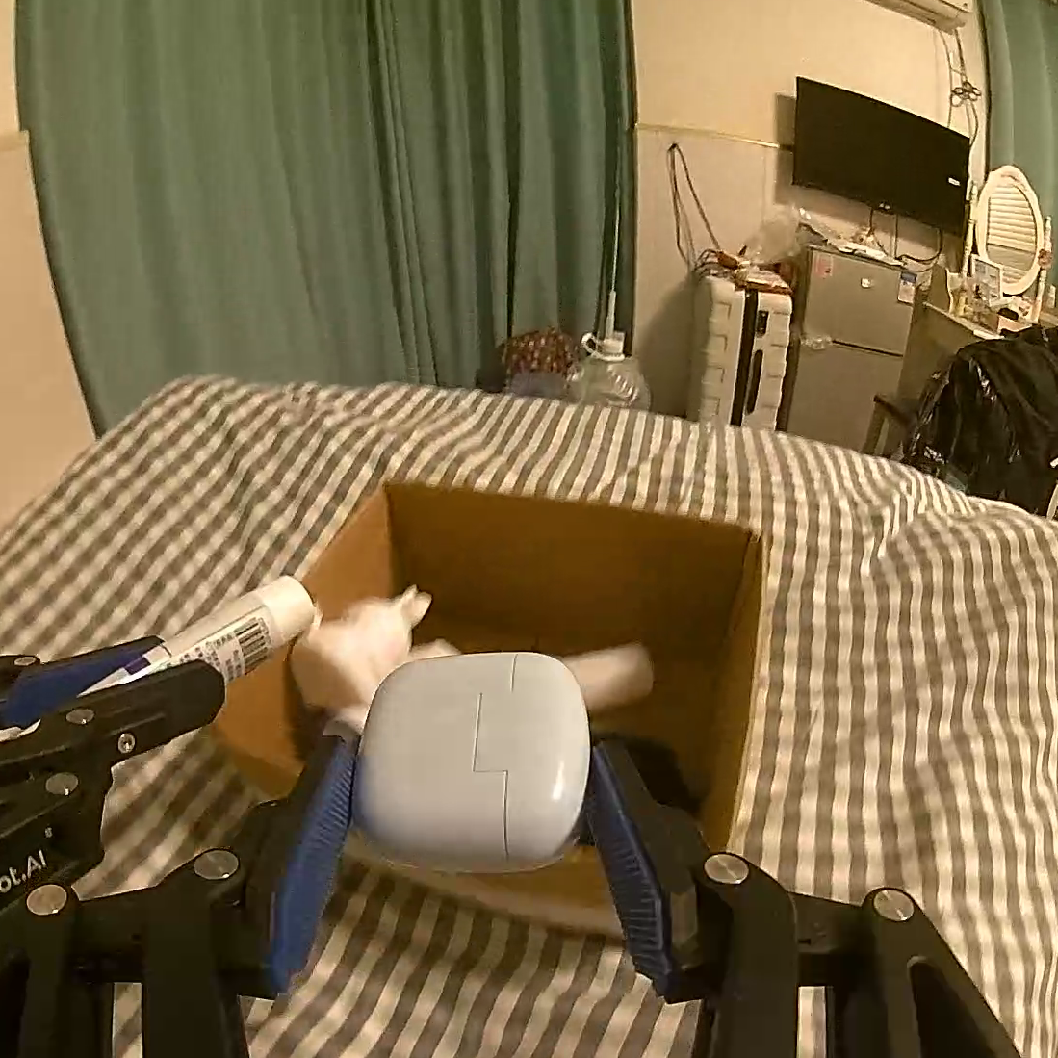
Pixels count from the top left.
Question: How wide is the pale blue rounded case, for grasping purposes?
A. 7.0 centimetres B. 2.7 centimetres C. 11.3 centimetres D. 4.3 centimetres
Answer: D. 4.3 centimetres

Question: Which is the far one, the tube or the pale blue rounded case?
A. the tube B. the pale blue rounded case
Answer: A. the tube

